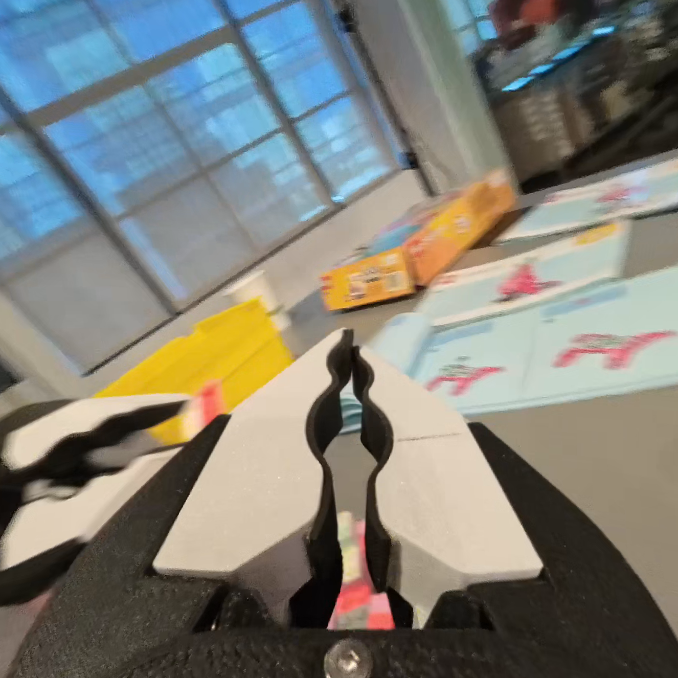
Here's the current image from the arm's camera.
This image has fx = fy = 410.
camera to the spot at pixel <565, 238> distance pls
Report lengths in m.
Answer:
That's 0.43 m.
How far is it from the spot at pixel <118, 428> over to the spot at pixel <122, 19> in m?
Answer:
Around 3.55 m, point to point.
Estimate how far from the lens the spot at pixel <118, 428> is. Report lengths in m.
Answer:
The spot at pixel <118, 428> sits about 0.20 m away.
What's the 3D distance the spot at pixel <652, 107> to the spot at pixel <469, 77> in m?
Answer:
My estimate is 1.49 m.
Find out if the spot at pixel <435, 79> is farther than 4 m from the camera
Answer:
Nope.
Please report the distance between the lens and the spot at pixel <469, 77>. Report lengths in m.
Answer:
Its depth is about 3.33 m.
